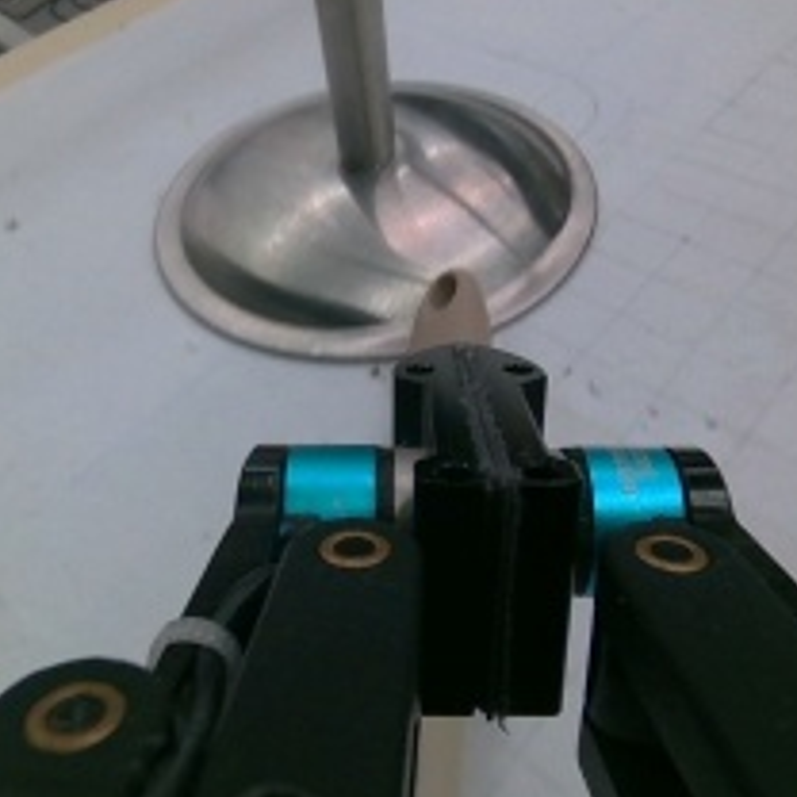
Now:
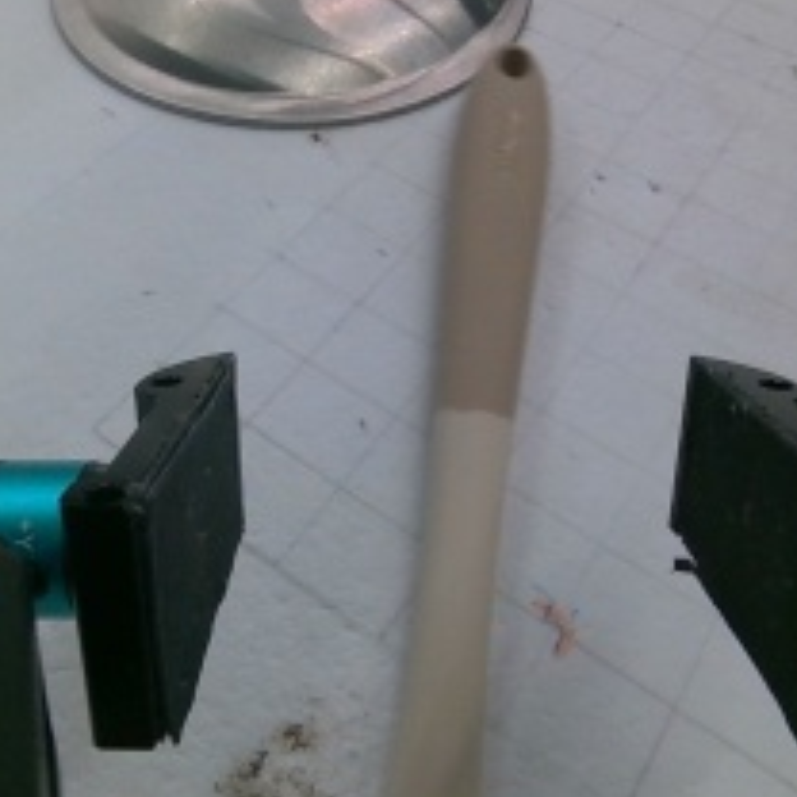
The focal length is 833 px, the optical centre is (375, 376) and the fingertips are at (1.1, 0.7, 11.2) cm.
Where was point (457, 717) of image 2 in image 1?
out of view
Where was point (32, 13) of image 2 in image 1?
[139, 251]
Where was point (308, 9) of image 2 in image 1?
[387, 236]
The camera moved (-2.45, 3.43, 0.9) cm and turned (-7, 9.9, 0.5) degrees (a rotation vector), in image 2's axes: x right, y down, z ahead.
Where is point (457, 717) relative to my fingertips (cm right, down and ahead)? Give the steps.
In image 1: out of view, so can't triangulate
Depth by eye ≈ 13.9 cm
Right of the camera = (x − centre x) × depth ÷ focal length = (457 − 375) × 13.9 ÷ 833 = 1.4 cm
Down from the camera = (y − centre y) × depth ÷ focal length = (717 − 376) × 13.9 ÷ 833 = 5.7 cm
Offset = (right, down, depth) − fingertips = (1.4, 5.7, 13.9) − (1.1, 0.7, 11.2) = (0.3, 5.0, 2.7) cm
Is that point where the fingertips would close? no
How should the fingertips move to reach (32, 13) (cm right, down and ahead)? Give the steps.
In image 1: (139, 251)
Lens distortion: small
Without the rotation = (139, 251) rotated by (7, -9.9, -0.5) degrees = (-37, 135)
Shift in y = 135 − 13 = 122 px
Pixels from centre = 135 − 376 = -241 px
Depth = (focal length × move down − pixels from centre × move ahead) ÷ shift = (833 × 3.43 − (-241) × 0.9) ÷ 122 = (2857.19 − (-216.9)) ÷ 122 = 3074.09 ÷ 122 = 25.2 cm
Right of the camera ≈ -10.5 cm
Down from the camera ≈ -11.1 cm
Offset = (right, down, depth) − fingertips = (-10.5, -11.1, 25.2) − (1.1, 0.7, 11.2) = (-11.6, -11.8, 14.0) cm
Is that point where the fingertips would close? no
